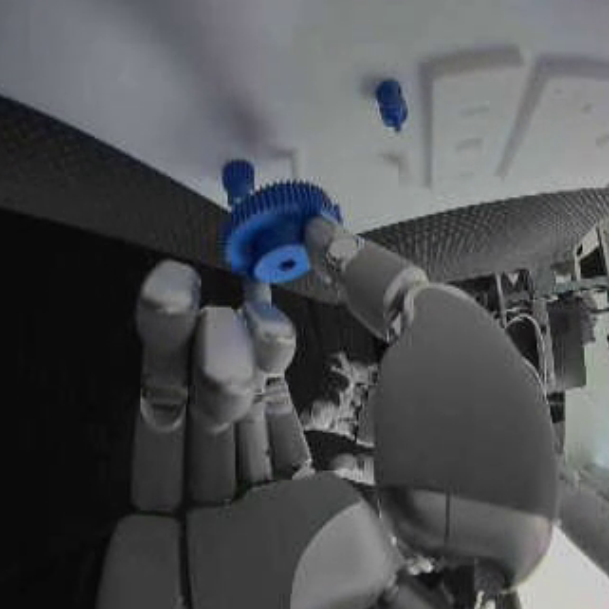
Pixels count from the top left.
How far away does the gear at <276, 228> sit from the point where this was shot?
Approx. 11.8cm.

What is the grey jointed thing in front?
A robot hand

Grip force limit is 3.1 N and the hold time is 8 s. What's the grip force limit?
The grip force limit is 3.1 N.

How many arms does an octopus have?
Eight arms

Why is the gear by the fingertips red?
It isn't red; the gear by the fingertips is blue.

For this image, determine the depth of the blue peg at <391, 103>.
Approx. 10.6cm.

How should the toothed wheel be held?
Grip it gently by its hub or flat faces so the teeth aren't damaged.

